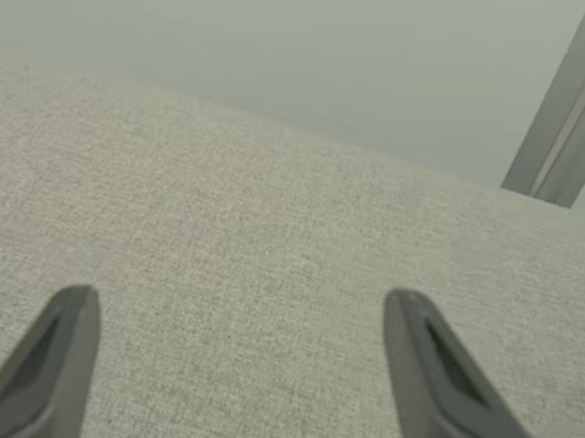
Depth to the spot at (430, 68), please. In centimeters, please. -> The spot at (430, 68) sits about 75.3 centimeters away.
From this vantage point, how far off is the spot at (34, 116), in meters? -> Its depth is about 0.393 meters.
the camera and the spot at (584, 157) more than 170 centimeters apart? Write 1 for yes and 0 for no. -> 0
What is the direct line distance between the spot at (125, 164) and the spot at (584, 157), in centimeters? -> My estimate is 56.3 centimeters.
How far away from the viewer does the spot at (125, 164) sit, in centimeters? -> Looks like 36.5 centimeters.
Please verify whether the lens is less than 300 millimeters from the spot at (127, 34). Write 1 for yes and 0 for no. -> 0
